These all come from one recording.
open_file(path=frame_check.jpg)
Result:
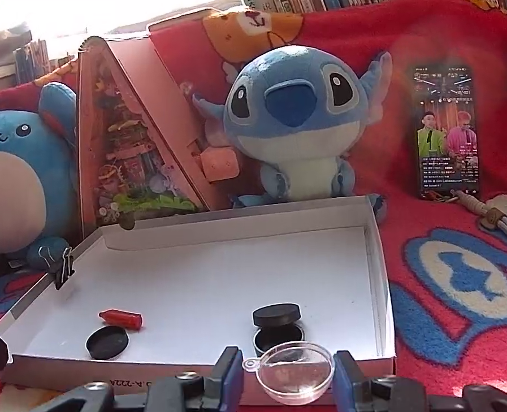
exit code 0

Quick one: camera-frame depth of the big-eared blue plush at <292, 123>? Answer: 38.9 cm
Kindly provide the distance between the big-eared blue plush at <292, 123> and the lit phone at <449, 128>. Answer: 19.8 cm
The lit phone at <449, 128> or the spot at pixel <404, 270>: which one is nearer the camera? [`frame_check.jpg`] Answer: the spot at pixel <404, 270>
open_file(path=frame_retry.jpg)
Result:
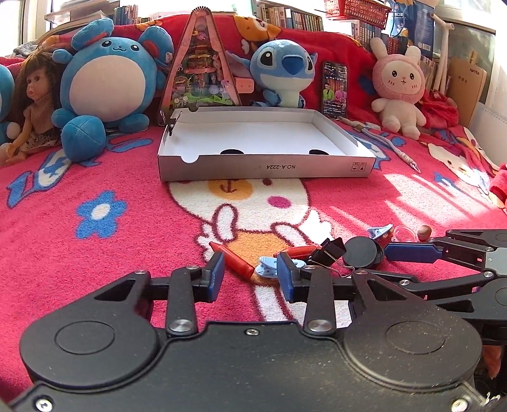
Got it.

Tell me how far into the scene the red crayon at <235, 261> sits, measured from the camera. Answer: 17.9 cm
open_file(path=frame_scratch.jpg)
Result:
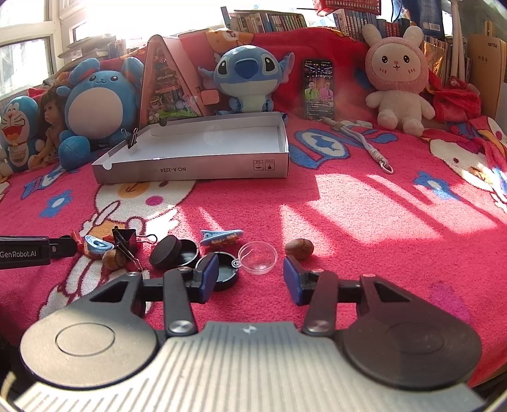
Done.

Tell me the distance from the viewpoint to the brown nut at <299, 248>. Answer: 18.3 cm
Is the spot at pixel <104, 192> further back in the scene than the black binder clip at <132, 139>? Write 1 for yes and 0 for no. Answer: 0
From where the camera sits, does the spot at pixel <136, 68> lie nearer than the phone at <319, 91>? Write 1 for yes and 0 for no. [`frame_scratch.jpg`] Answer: 1
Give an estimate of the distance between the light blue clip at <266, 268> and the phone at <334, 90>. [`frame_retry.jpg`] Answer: 56.0 cm
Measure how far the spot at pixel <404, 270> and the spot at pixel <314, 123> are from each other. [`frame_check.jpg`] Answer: 15.9 cm
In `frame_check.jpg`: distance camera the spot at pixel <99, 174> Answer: 46.8 cm
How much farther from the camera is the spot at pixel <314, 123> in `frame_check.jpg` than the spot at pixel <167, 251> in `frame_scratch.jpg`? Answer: 20.6 cm
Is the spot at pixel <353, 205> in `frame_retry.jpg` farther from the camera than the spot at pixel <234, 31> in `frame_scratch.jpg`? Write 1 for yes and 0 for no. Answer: 0
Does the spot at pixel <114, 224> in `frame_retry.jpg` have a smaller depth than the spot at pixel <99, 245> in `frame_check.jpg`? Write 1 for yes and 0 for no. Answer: 1
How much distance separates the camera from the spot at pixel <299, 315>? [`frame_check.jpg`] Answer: 28.1 cm
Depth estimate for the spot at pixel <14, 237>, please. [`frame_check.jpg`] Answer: 44.7 cm
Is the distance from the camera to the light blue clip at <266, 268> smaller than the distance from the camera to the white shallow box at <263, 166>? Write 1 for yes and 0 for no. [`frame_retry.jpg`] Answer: 1
